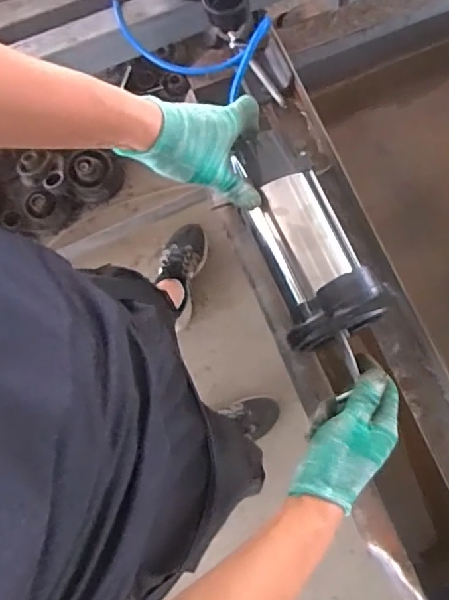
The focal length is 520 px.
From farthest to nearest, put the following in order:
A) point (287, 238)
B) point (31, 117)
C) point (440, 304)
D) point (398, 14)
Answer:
point (440, 304), point (398, 14), point (287, 238), point (31, 117)

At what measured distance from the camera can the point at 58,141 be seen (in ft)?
1.523

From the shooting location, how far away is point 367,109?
0.877 meters

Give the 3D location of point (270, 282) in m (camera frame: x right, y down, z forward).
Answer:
(0.061, -0.022, 0.610)

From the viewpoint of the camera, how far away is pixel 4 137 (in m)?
0.444

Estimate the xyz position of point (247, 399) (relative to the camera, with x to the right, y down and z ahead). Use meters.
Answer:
(0.077, 0.250, 1.352)

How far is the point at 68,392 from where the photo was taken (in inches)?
13.27

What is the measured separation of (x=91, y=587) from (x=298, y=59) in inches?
24.55

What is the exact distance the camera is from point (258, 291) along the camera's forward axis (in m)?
0.621

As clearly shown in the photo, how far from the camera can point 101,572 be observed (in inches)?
14.82

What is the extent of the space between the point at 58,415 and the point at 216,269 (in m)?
1.253

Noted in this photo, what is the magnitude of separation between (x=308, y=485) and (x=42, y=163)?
1263 mm

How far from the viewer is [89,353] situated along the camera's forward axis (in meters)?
0.370

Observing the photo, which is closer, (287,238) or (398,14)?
(287,238)

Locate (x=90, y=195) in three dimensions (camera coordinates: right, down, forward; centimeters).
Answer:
(-32.9, -28.3, 150.3)

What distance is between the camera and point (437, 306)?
769 mm

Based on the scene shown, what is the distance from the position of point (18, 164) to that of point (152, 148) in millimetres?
1109

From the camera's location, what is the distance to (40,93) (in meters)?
0.420

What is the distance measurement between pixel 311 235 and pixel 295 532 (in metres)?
0.276

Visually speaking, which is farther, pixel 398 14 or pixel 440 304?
pixel 440 304

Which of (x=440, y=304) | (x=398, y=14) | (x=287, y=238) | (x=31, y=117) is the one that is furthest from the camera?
(x=440, y=304)

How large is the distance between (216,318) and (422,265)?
0.739 meters
